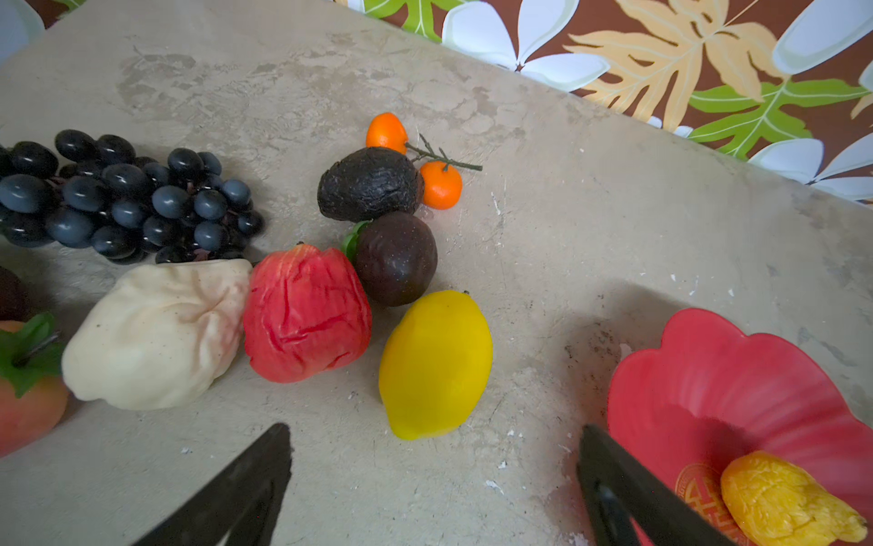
Tell me the horizontal and vertical moves to align the end effector with the dark round fruit located at (116,150). No need to be exact. Reply in plain English.
Needs 20 cm to the left and 6 cm up to point at the dark round fruit located at (116,150).
Would the hand remain short of the dark round fruit located at (116,150) following a 7 cm forward move along its axis?
yes
